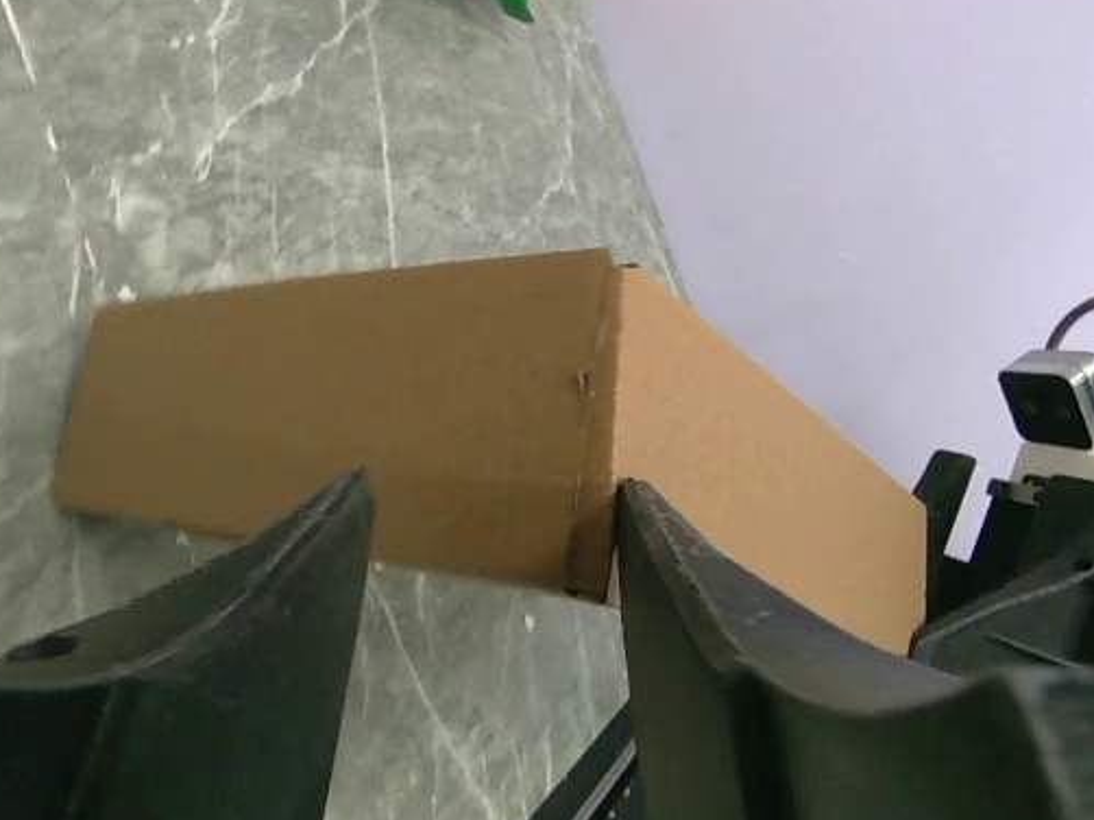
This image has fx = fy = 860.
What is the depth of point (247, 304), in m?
0.224
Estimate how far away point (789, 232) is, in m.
0.786
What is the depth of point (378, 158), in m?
0.441
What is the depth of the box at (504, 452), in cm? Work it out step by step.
True span ≈ 6.4 cm
Edge pixels: (483, 577), (538, 257)
Span in pixels = √((538 - 483)² + (577 - 257)²) = 325 px
Depth = focal length × true span / span in pixels = 860 × 6.4 / 325 = 16.9 cm
